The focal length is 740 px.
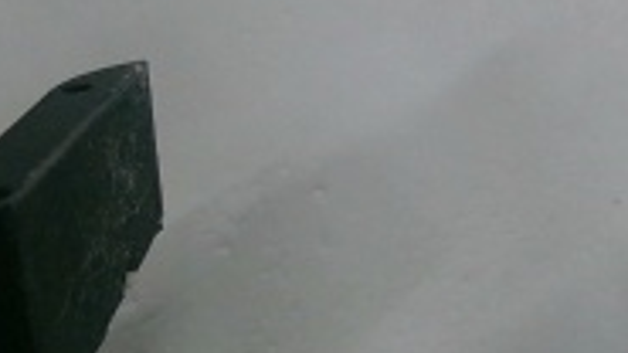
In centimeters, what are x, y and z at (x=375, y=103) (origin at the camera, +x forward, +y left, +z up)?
(13.9, -1.2, 1.4)

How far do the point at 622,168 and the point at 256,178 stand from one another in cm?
7.0

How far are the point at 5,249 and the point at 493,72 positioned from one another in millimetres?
99

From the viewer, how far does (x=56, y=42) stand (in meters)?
0.137

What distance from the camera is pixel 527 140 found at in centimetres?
13.8

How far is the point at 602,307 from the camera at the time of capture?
12.9 cm

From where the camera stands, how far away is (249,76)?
0.453 feet

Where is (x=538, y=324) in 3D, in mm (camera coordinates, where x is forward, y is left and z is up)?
(127, -39, -26)

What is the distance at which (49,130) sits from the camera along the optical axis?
8.6 cm

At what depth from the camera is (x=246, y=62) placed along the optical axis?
13.9 centimetres

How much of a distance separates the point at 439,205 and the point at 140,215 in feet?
0.181

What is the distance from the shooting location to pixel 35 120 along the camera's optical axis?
0.291 ft

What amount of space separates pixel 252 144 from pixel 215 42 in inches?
0.86

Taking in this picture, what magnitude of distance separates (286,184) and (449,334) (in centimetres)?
3.8

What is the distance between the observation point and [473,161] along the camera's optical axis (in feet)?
0.446

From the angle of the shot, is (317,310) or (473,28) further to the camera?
(473,28)

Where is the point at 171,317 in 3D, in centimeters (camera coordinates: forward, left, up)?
(12.3, 2.3, -2.3)

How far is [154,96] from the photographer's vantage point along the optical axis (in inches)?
5.33
